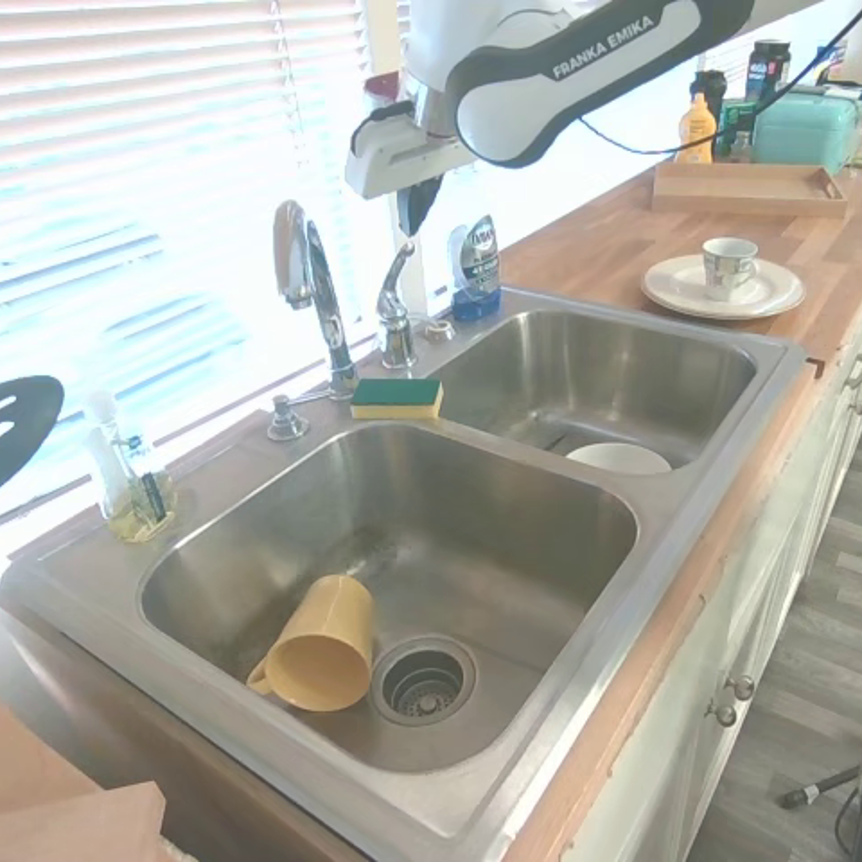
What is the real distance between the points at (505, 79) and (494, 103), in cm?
1.9
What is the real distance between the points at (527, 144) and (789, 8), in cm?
21.4
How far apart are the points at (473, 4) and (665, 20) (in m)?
0.190
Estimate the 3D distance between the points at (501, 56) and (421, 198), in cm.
28.1
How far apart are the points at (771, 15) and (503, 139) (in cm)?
21.6
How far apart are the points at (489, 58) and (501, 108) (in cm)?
3.8
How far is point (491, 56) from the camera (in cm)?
55.5
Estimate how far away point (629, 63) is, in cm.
52.6
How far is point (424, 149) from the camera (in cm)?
74.1
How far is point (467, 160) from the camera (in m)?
0.805
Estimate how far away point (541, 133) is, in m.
0.576
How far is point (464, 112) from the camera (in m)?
0.579
